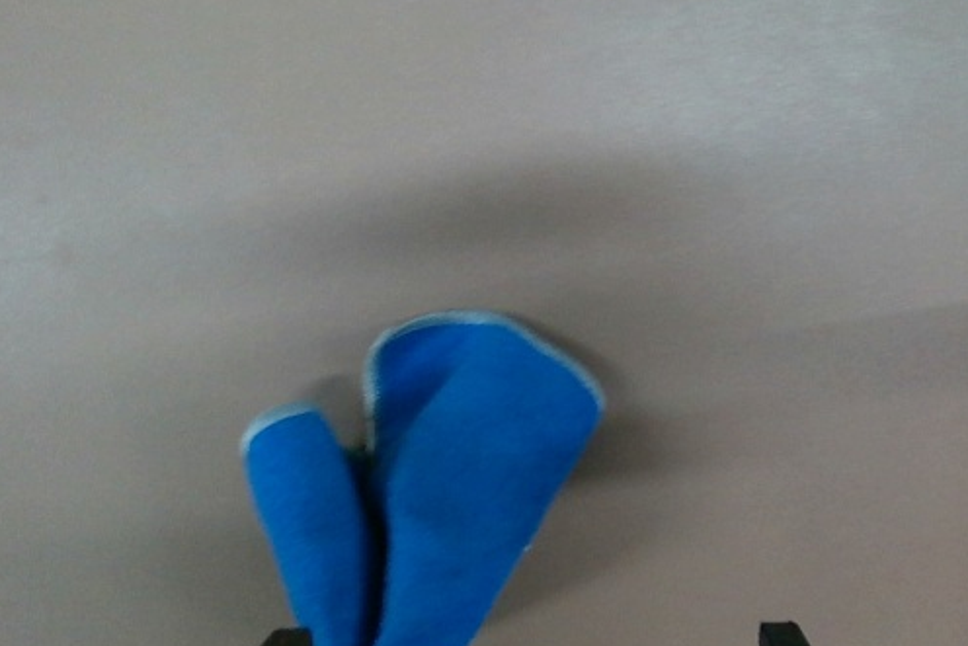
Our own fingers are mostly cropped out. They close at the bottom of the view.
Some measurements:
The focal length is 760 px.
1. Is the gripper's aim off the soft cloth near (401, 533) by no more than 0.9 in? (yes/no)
no
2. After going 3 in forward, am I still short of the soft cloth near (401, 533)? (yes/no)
yes
